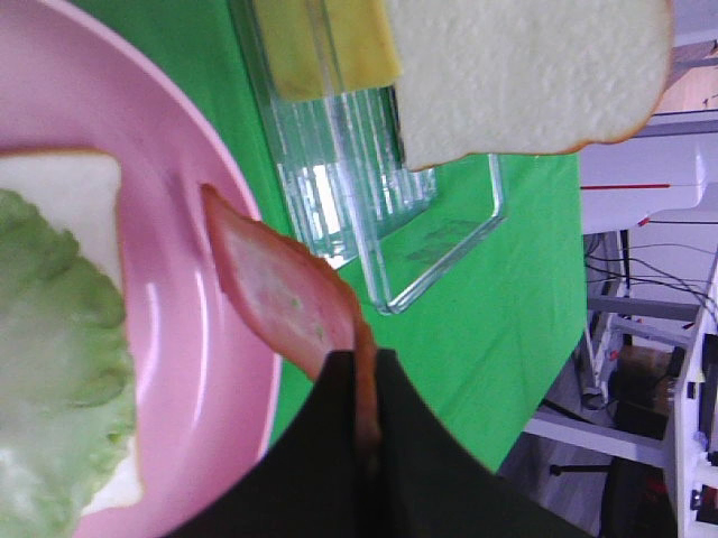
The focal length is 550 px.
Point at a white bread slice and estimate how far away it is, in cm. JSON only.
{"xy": [505, 75], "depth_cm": 27.6}
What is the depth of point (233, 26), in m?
0.225
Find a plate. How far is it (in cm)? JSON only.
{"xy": [79, 86], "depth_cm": 16.1}
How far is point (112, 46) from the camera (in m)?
0.153
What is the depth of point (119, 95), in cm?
16.6
